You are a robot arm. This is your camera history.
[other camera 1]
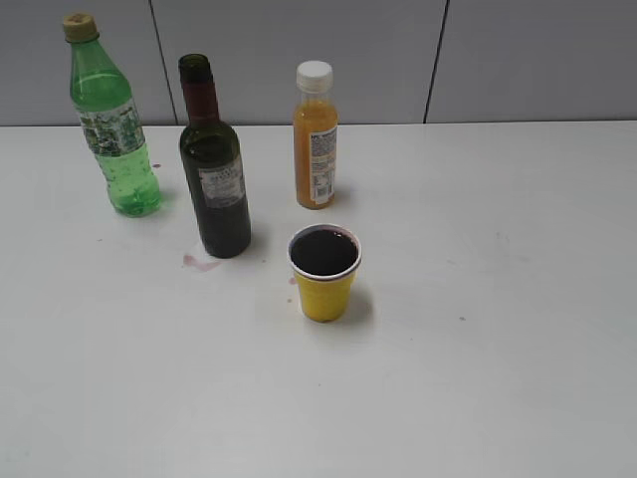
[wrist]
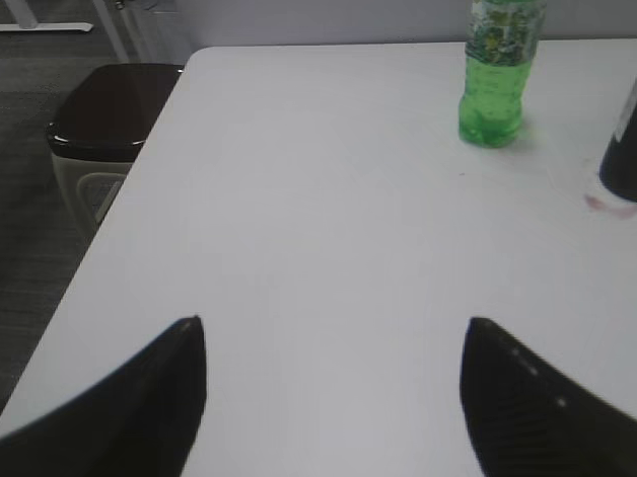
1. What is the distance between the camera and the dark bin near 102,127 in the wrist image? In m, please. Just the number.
0.738
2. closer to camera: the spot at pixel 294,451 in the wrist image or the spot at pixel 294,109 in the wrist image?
spot at pixel 294,451 in the wrist image
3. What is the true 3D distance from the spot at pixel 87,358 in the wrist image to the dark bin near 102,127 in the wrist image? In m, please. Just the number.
0.482
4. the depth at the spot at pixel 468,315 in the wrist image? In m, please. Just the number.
0.350
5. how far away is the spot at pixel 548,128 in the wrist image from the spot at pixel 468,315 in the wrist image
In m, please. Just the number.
0.221
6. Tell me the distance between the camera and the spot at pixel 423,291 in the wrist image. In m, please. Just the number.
0.366
